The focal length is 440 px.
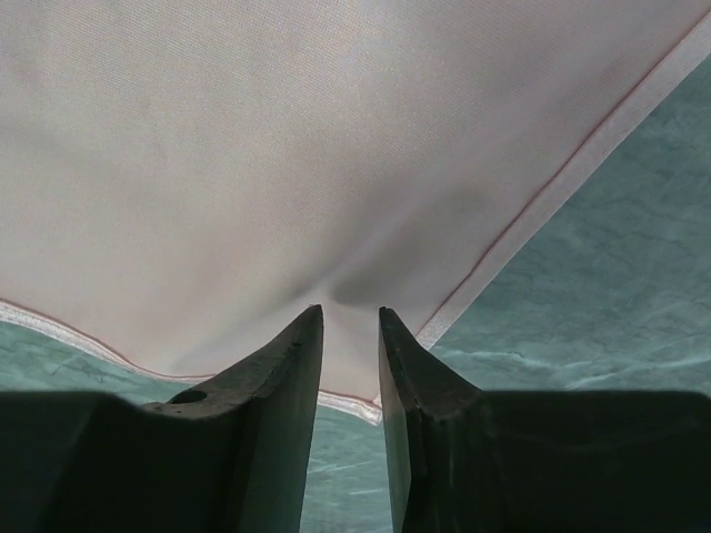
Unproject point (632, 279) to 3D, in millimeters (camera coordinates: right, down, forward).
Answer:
(93, 5, 150)

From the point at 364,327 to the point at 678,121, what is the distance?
0.118 m

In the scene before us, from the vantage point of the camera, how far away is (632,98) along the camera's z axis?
4.18 inches

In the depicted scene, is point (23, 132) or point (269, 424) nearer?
point (269, 424)

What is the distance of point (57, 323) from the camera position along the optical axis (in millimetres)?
175

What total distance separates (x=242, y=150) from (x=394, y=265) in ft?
0.201

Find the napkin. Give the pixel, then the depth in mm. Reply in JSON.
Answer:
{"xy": [333, 144], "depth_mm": 117}

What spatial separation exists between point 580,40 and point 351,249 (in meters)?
0.083

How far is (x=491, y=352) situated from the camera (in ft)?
0.594

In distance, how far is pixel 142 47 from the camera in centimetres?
10.1

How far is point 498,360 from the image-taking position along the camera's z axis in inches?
7.28

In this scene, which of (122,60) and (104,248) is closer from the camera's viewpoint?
(122,60)

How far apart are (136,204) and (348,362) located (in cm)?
10.4

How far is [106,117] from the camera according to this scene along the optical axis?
0.113 m

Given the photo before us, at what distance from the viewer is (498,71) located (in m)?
0.103

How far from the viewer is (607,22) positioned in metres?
0.095

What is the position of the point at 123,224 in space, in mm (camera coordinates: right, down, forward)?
(-76, -13, 138)

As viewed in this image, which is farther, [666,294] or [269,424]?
[666,294]
